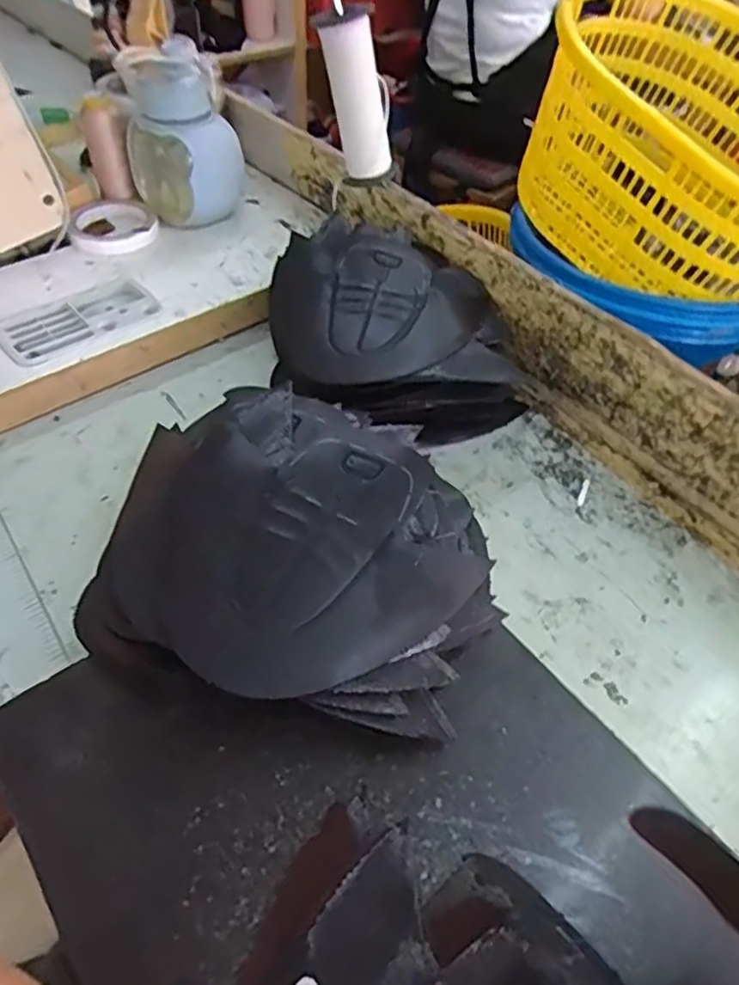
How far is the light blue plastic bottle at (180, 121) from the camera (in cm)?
70.5
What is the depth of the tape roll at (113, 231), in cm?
73.1
